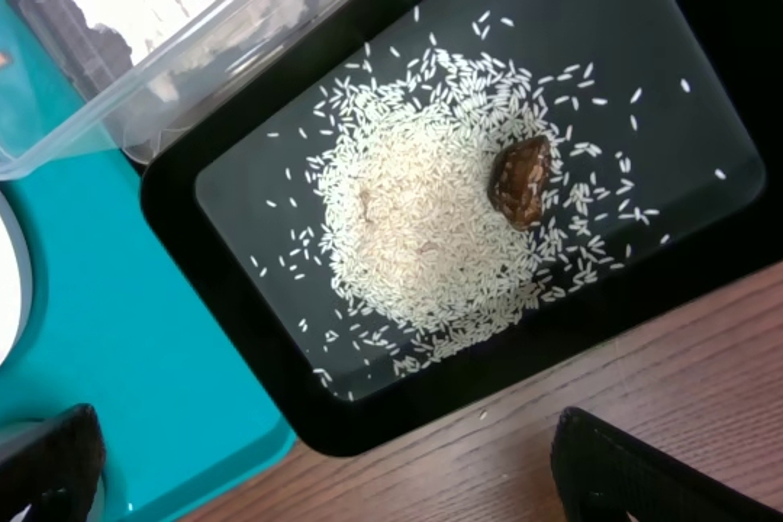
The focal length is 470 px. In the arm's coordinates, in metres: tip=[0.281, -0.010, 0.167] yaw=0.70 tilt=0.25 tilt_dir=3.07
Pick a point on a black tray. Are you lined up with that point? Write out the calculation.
Black tray: at (727, 251)
Where the gripper would land: (381, 246)
Offset right in the image ≈ 0.158 m
Offset up in the image ≈ 0.007 m
Image right, in the arm's axes = (cos(yaw), sin(yaw)) = (cos(0.70), sin(0.70)) = (0.765, 0.644)
Image up, in the arm's axes = (-sin(yaw), cos(yaw)) = (-0.644, 0.765)
Move = offset right × image right + offset up × image up = 0.158 × (0.765, 0.644) + 0.007 × (-0.644, 0.765) = (0.116, 0.107) m
New position = tip + move = (0.281, -0.010) + (0.116, 0.107) = (0.397, 0.097) m
Distance to move = √(0.116² + 0.107²) = 0.158 m
Lined up (within 0.02 m)? 0.158 ≥ 0.02, so no
